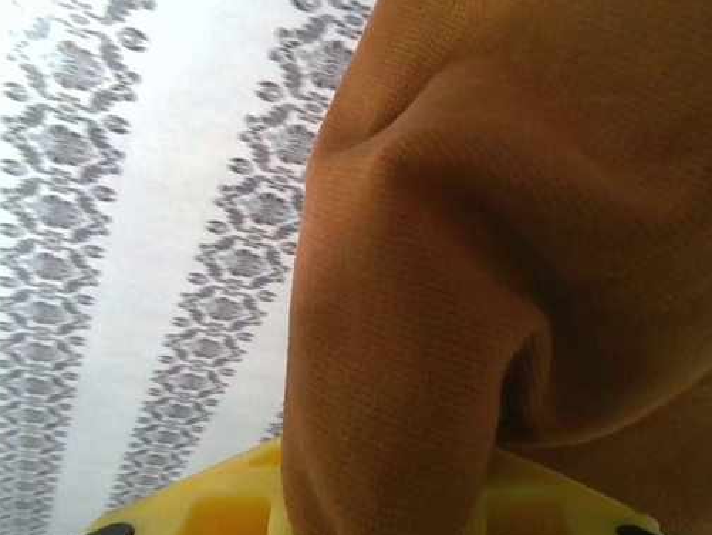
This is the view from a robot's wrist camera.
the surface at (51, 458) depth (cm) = 66.3
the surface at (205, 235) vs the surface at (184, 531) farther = surface at (205, 235)
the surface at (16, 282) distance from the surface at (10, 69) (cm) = 19.2
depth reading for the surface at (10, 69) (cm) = 31.8
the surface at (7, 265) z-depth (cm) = 43.2
